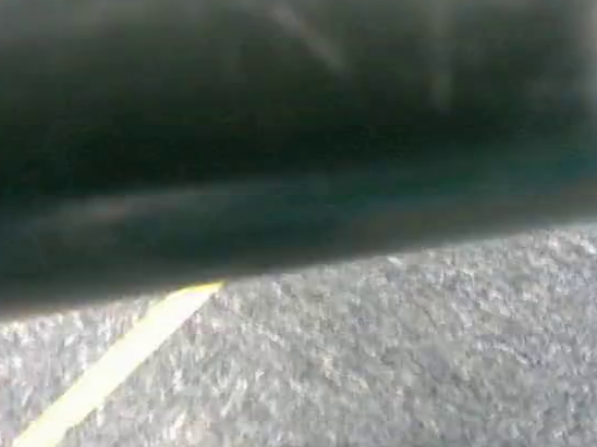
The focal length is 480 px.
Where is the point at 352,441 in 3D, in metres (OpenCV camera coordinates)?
(0.028, 0.111, 0.237)

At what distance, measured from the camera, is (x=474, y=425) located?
0.751 feet

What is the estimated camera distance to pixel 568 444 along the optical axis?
220 mm

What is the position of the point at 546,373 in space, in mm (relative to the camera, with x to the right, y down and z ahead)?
(123, 75, 226)

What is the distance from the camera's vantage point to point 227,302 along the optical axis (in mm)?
254

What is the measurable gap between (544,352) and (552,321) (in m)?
0.016

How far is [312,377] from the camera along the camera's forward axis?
0.246 metres

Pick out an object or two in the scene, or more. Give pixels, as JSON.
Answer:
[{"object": "dark blurred mass", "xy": [278, 132]}]

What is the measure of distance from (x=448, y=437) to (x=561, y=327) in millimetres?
79

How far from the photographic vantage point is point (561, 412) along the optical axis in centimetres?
22.3

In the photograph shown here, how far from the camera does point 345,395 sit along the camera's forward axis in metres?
0.242

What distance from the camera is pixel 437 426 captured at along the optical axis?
232 mm

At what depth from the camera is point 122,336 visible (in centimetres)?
25.8

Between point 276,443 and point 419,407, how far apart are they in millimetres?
76

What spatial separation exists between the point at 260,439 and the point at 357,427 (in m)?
0.051
